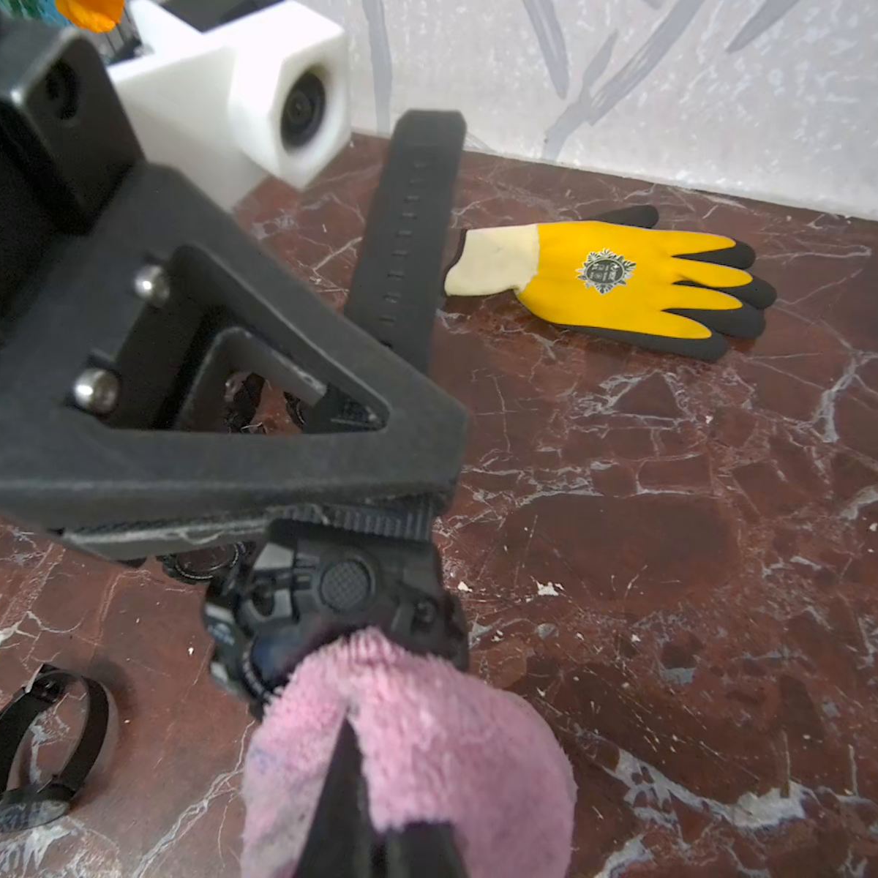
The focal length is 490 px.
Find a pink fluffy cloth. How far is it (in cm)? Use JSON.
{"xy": [466, 763], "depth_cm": 7.1}
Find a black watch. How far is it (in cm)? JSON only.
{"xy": [32, 806], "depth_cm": 25.4}
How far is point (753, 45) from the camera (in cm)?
40.0
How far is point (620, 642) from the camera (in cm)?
28.1
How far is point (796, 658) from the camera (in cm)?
26.6
